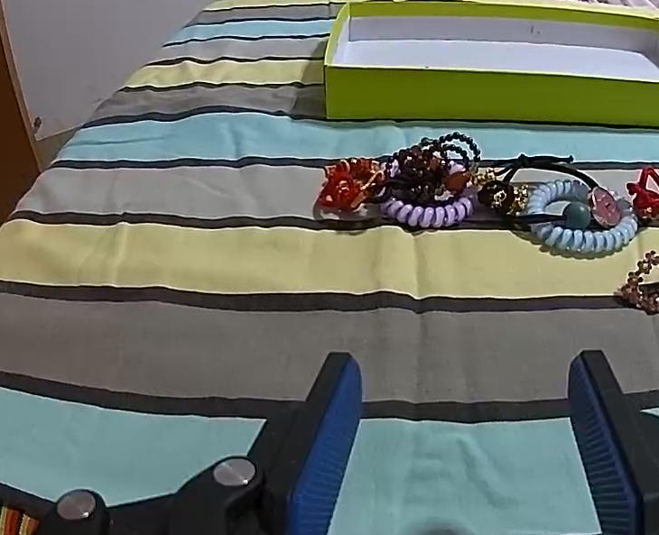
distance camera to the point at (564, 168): 25.5 cm.
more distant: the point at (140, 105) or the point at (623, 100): The point at (140, 105).
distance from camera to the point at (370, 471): 16.0 cm.
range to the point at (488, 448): 16.0 cm.
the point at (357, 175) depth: 26.6 cm.
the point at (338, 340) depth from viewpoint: 20.1 cm.
